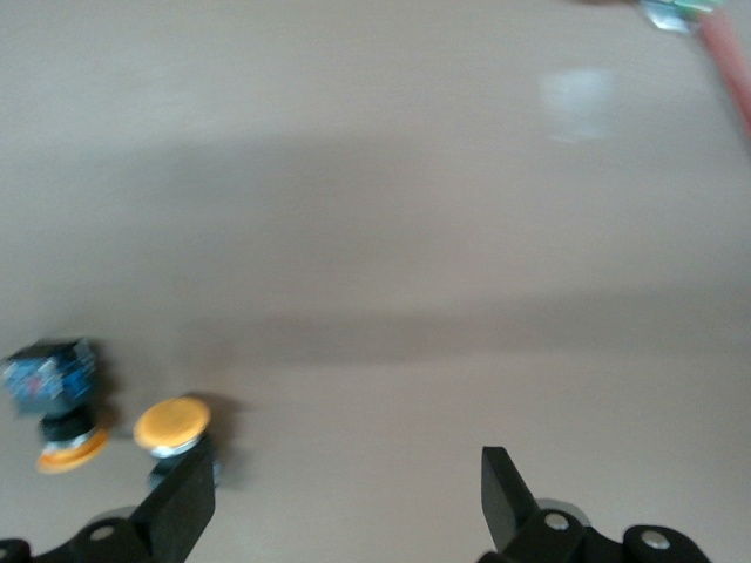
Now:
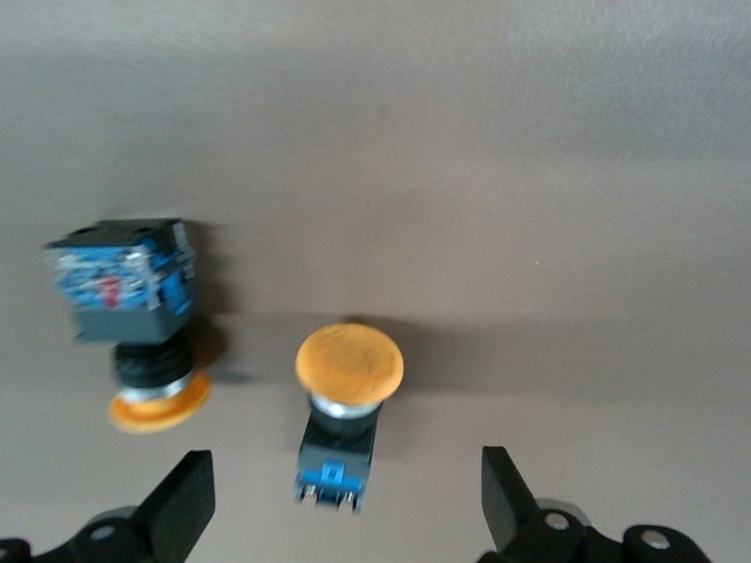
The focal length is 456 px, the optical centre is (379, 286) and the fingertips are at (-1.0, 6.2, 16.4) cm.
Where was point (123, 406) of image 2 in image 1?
[45, 456]
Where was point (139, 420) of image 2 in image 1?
[54, 463]
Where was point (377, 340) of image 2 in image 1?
[191, 408]
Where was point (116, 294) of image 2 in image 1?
[37, 387]
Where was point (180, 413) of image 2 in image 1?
[81, 457]
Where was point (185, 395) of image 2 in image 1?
[86, 445]
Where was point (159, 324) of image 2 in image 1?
[62, 403]
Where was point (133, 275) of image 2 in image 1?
[47, 374]
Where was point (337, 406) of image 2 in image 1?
[165, 450]
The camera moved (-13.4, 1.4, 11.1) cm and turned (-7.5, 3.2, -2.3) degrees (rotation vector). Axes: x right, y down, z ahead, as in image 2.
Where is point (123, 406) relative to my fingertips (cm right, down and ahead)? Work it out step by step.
In image 1: (45, 456)
Lens distortion: small
Corrected for the turn = (45, 456) rotated by (7.5, -3.2, 2.3) degrees = (13, 383)
Shift in x = 13 - 123 = -110 px
Pixels from centre = 13 - 379 = -366 px
Depth = (focal length · move right - pixels from centre · move ahead) / shift = (456 · (-13.4) - (-366) · 11.1) / (-110) = (-6110.4 - (-4062.6)) / (-110) = -2047.8 / (-110) = 18.6 cm
Right of the camera = (x - centre x) · depth / focal length = (123 - 379) · 18.6 / 456 = -10.4 cm
Down from the camera = (y - centre y) · depth / focal length = (406 - 286) · 18.6 / 456 = 4.9 cm
Offset = (right, down, depth) - fingertips = (-10.4, 4.9, 18.6) - (-1.0, 6.2, 16.4) = (-9.4, -1.3, 2.2) cm
Between the fingers? no
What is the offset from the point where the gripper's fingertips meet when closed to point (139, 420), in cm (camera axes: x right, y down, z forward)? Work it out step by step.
In image 1: (54, 463)
Lens distortion: small
Corrected for the turn = (54, 463) rotated by (7.5, -3.2, 2.3) degrees = (22, 390)
Shift in x = 22 - 139 = -117 px
Pixels from centre = 22 - 379 = -357 px
Depth = (focal length · move right - pixels from centre · move ahead) / shift = (456 · (-13.4) - (-357) · 11.1) / (-117) = (-6110.4 - (-3962.7)) / (-117) = -2147.7 / (-117) = 18.4 cm
Right of the camera = (x - centre x) · depth / focal length = (139 - 379) · 18.4 / 456 = -9.7 cm
Down from the camera = (y - centre y) · depth / focal length = (420 - 286) · 18.4 / 456 = 5.4 cm
Offset = (right, down, depth) - fingertips = (-9.7, 5.4, 18.4) - (-1.0, 6.2, 16.4) = (-8.7, -0.8, 2.0) cm
Between the fingers? no
